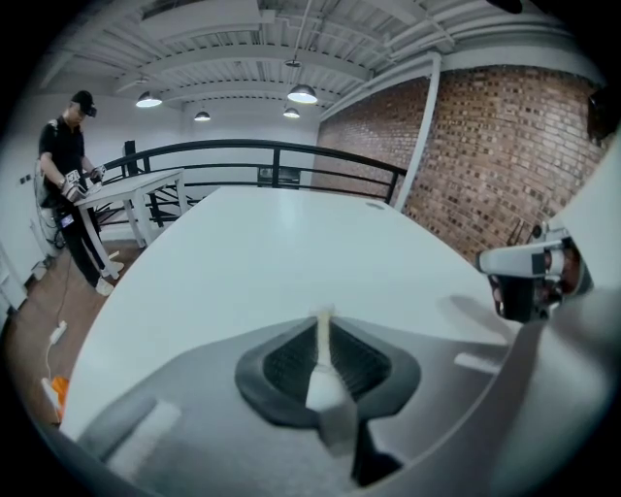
(1) How far does the spot at x=324, y=140 lie from the point of view of this shot? I need it in centimeters. Answer in JSON.
Solution: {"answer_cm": 418.4}
(2) From this vantage point, how far off is the spot at x=450, y=229? I need it in centimeters. Answer in JSON.
Solution: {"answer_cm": 110.9}
(3) Would the spot at x=196, y=312 be more than 20 centimeters from the camera in this shot? Answer in JSON.
Solution: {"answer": false}
